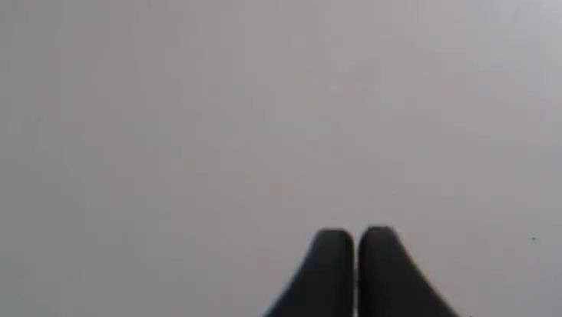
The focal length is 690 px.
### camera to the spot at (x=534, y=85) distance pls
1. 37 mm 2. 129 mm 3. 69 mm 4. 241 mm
4

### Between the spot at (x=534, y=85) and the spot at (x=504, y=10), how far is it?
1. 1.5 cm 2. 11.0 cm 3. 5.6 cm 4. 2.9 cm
4

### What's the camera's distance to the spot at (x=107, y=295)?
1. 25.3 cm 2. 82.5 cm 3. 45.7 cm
1

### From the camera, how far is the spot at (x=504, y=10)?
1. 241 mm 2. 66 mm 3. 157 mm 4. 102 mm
1

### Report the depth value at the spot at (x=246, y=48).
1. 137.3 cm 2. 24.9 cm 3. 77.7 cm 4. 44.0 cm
2

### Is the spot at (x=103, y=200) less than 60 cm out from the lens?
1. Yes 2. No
1

